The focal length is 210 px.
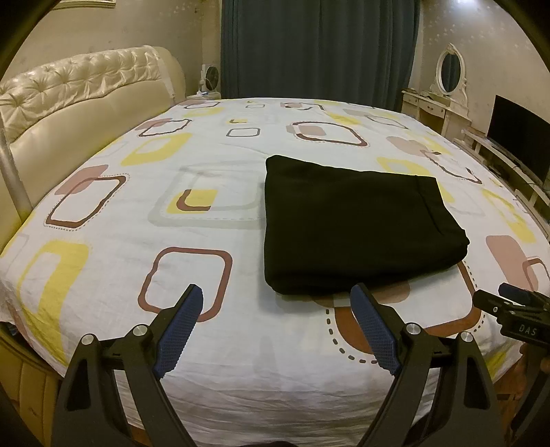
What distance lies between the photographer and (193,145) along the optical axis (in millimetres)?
574

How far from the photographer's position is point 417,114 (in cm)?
209.8

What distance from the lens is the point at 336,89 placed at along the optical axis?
245.2 centimetres

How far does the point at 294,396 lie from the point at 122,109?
1306mm

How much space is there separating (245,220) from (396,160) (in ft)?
1.617

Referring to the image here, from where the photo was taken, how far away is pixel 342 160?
19.55 inches

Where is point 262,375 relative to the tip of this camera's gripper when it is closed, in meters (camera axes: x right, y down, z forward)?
(-0.013, 0.096, 0.027)

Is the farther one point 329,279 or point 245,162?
point 245,162

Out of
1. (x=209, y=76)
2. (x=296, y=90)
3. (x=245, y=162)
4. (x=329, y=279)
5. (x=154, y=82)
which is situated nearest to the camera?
(x=329, y=279)

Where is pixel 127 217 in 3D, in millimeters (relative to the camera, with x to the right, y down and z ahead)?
(-279, -24, 321)

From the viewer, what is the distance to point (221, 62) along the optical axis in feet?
7.229

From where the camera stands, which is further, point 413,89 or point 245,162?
point 413,89

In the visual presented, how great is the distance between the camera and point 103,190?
0.399m

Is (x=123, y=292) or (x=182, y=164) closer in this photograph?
(x=123, y=292)

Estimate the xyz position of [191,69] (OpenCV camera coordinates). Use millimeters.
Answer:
(-1065, -2004, 1910)

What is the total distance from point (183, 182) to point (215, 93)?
199.7cm

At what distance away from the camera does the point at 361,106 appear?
135.0 centimetres

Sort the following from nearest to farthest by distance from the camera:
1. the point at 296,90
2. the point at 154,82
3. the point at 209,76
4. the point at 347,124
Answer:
the point at 347,124 → the point at 154,82 → the point at 209,76 → the point at 296,90

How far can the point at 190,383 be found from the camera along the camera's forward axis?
145 mm

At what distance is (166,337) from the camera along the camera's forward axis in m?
0.068

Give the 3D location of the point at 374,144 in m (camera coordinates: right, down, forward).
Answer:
(0.329, -0.288, 0.616)

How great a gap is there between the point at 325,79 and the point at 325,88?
153 millimetres

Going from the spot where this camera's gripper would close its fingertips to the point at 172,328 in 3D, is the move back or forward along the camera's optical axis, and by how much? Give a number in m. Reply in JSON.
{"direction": "back", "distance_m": 0.056}

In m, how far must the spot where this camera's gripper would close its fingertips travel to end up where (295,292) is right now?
0.088

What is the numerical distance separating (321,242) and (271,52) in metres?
3.101

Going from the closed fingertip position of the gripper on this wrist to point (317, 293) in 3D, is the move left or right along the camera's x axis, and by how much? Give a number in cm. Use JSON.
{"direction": "right", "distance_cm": 4.4}

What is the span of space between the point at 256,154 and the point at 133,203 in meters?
0.315
